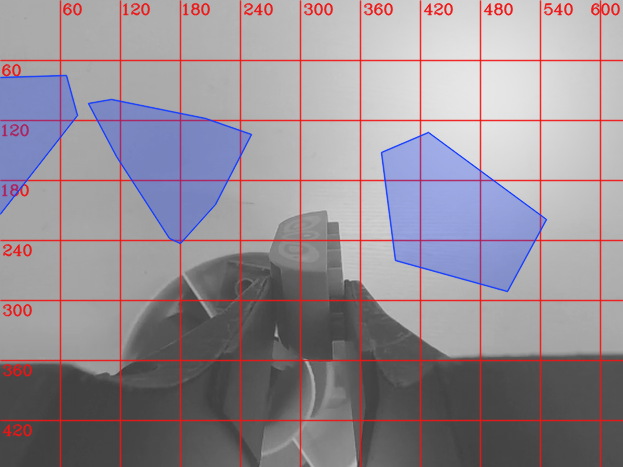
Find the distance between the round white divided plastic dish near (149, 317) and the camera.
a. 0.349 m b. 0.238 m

b. 0.238 m

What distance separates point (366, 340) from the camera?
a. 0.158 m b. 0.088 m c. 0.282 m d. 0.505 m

b. 0.088 m

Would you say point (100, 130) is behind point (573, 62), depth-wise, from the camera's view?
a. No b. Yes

a. No

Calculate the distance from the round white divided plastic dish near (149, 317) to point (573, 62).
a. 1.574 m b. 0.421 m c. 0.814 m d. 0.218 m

b. 0.421 m

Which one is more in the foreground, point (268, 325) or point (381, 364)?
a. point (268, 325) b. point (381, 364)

b. point (381, 364)

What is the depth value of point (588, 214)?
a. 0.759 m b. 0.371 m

b. 0.371 m

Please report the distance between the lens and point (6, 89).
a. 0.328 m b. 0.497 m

a. 0.328 m

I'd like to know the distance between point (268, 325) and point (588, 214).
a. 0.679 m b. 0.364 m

b. 0.364 m

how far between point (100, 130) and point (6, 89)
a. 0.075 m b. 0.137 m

a. 0.075 m

